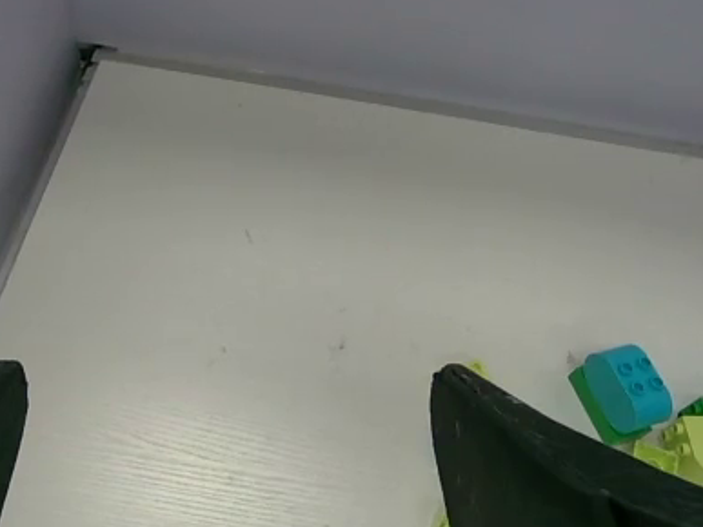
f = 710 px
Question: For someone facing the lens head-on, which arm, right or left, could reach the cyan lego located at <625, 384> without crossing their body?
Answer: left

Question: If the green lego located at <605, 426> swapped spots with whatever lies at the centre of the frame, would the centre item head left or right?
Answer: right

